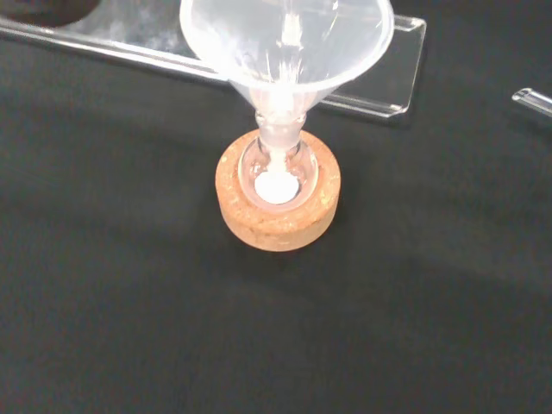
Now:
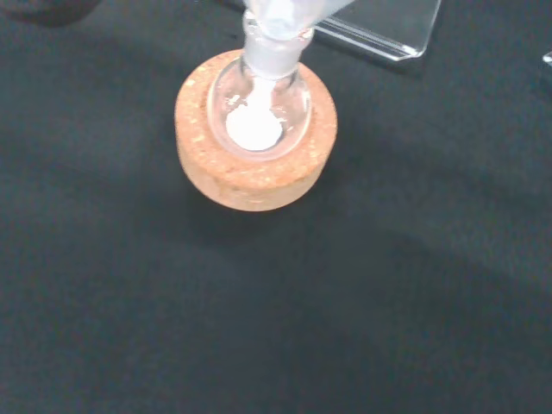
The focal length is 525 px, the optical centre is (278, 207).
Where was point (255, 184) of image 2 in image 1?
[281, 229]
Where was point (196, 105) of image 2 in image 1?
[230, 176]
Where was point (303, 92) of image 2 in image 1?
[309, 155]
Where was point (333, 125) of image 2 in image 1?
[337, 176]
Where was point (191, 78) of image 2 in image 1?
[224, 156]
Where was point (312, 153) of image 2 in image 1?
[323, 201]
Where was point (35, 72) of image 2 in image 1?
[108, 166]
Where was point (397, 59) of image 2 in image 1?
[387, 116]
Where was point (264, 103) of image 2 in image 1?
[280, 168]
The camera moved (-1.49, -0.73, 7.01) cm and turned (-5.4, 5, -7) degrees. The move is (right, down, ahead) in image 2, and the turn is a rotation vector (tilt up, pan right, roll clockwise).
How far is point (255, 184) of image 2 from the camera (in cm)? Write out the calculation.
Match in image 1: (281, 229)
Lens distortion: small
Corrected for the turn = (281, 229) rotated by (5.4, -5, 7) degrees = (235, 177)
Parallax in x = 235 - 255 = -20 px
Pixels from centre = 235 - 278 = -43 px
Depth = (focal length * move right - pixels from centre * move ahead) / parallax = (525 * (-1.49) - (-43) * 7.01) / (-20) = (-782.25 - (-301.43)) / (-20) = -480.82 / (-20) = 24.0 cm
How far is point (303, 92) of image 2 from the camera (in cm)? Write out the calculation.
Match in image 1: (309, 155)
Lens distortion: small
Corrected for the turn = (309, 155) rotated by (5.4, -5, 7) degrees = (273, 106)
Parallax in x = 273 - 303 = -30 px
Pixels from centre = 273 - 278 = -5 px
Depth = (focal length * move right - pixels from centre * move ahead) / parallax = (525 * (-1.49) - (-5) * 7.01) / (-30) = (-782.25 - (-35.05)) / (-30) = -747.2 / (-30) = 24.9 cm
